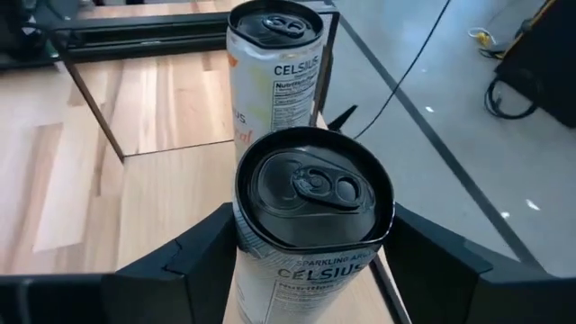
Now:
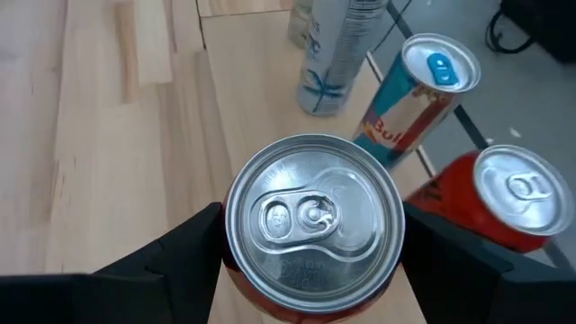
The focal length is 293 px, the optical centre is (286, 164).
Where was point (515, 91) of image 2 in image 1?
[525, 159]
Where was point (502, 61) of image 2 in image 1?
[506, 128]
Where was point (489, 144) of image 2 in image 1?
[506, 219]
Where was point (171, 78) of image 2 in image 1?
[80, 238]
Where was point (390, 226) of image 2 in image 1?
moved
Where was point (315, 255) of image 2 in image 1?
moved
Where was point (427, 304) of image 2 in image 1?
on the gripper
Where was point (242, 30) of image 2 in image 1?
[177, 172]
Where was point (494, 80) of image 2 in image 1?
[501, 148]
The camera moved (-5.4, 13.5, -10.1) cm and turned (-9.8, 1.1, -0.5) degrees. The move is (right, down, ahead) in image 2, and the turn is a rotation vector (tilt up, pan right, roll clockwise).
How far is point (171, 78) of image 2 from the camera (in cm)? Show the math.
Same point in image 1: (80, 238)
Lens distortion: small
Without the rotation = (80, 238) rotated by (9.8, -1.1, 0.5) degrees = (77, 185)
Shift in y = 185 − 78 = 107 px
Pixels from centre = 185 − 164 = 21 px
Depth = (focal length × move down − pixels from centre × move ahead) ÷ shift = (293 × 13.5 − 21 × (-10.1)) ÷ 107 = (3955.5 − (-212.1)) ÷ 107 = 4167.6 ÷ 107 = 38.9 cm
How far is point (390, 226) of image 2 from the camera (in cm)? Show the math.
Same point in image 1: it moved, so can't triangulate
Depth ≈ 8.6 cm
